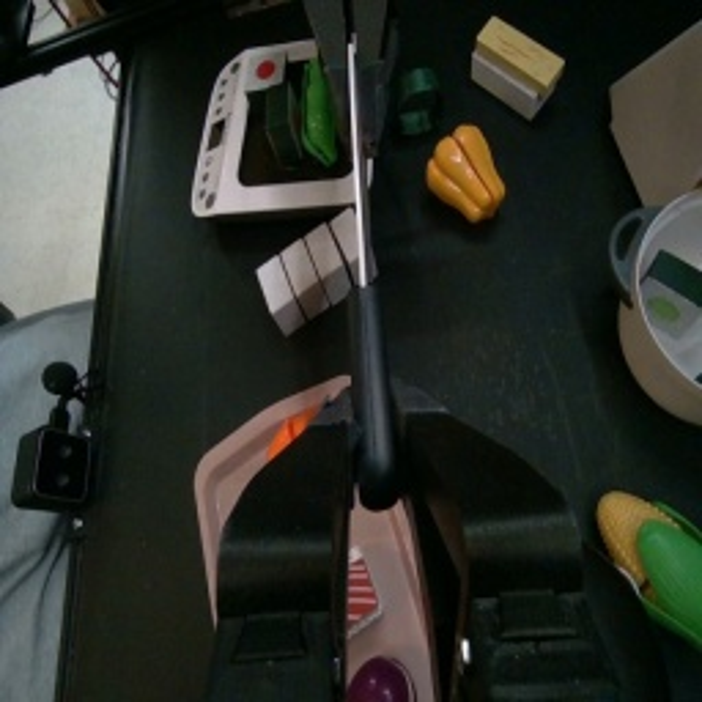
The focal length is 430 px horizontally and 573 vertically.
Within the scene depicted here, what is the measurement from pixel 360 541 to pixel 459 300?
0.152 metres

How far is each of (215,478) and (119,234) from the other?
237mm

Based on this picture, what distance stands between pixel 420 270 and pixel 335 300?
0.071 metres

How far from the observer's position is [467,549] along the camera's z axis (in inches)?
2.79

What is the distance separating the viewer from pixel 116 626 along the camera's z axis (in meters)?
0.306

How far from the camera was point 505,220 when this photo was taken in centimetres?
34.3

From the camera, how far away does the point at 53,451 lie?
1.083 feet

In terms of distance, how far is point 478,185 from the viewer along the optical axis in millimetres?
323

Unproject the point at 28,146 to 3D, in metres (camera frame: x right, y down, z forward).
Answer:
(-1.215, -0.583, 1.610)

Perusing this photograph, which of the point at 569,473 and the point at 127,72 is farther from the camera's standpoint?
the point at 127,72

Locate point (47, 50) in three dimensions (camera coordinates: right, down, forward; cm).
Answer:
(-36.4, -27.2, 51.3)

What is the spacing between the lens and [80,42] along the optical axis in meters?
0.510

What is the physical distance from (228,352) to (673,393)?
1.028 ft

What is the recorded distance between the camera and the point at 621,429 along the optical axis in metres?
0.278

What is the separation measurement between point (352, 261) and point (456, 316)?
85 millimetres

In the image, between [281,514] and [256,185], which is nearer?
[281,514]

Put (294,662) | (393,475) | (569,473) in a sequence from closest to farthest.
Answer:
1. (294,662)
2. (393,475)
3. (569,473)

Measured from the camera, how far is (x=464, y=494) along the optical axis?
79 mm

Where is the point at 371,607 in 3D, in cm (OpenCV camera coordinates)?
(1.2, 11.3, 25.4)

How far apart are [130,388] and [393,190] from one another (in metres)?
0.262

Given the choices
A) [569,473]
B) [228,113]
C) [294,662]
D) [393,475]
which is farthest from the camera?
[228,113]

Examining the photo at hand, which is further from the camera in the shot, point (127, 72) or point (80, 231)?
point (80, 231)

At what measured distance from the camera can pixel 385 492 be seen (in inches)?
4.28
